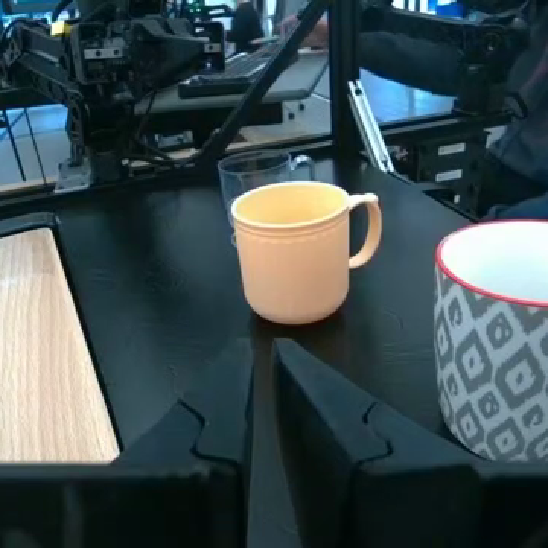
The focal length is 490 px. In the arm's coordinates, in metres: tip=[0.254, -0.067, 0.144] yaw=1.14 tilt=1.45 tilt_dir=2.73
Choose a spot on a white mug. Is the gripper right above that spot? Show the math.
White mug: at (532, 353)
Spot straight below the gripper: below the image
Error right in the image ≈ 0.118 m
Error up in the image ≈ 0.086 m
Image right, in the arm's axes = (cos(yaw), sin(yaw)) = (cos(1.14), sin(1.14)) = (0.418, 0.909)
Image up, in the arm's axes = (-sin(yaw), cos(yaw)) = (-0.909, 0.418)
Move = error right × image right + error up × image up = 0.118 × (0.418, 0.909) + 0.086 × (-0.909, 0.418) = (-0.029, 0.143) m
Goal = tip + move = (0.254, -0.067) + (-0.029, 0.143) = (0.225, 0.076) m
Length of the move = √((-0.029)² + 0.143²) = 0.146 m
Lined up (within 0.02 m)? 0.146 ≥ 0.02, so no
